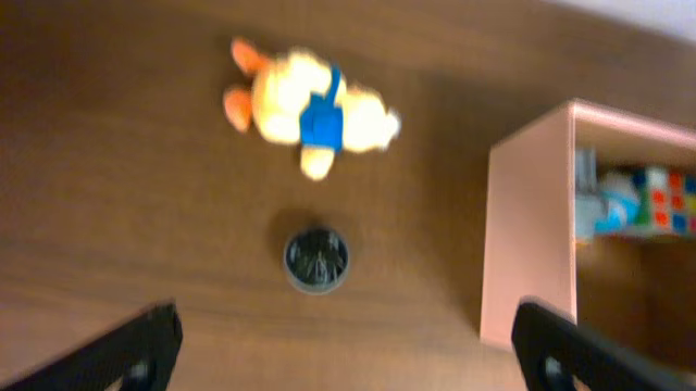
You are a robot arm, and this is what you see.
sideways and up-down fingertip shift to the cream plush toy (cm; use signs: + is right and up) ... (-2.6, +0.8)
